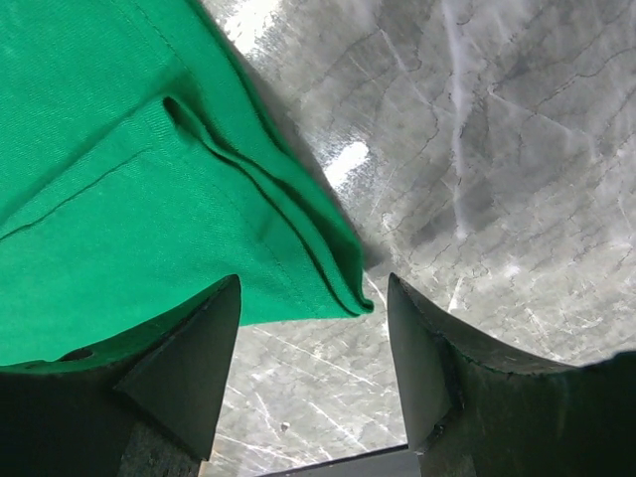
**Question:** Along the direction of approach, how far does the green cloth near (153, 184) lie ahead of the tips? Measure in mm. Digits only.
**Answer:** 31

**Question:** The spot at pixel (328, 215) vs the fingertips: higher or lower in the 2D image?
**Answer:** higher

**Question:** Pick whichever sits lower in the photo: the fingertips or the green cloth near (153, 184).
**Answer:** the fingertips

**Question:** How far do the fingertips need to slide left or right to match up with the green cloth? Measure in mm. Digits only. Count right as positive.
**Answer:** -62

